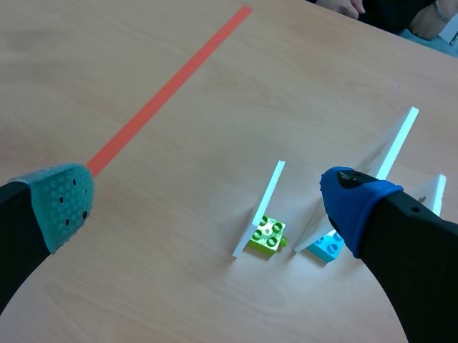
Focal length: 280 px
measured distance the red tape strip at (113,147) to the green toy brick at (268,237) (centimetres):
21.5
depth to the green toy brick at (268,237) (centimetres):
29.3
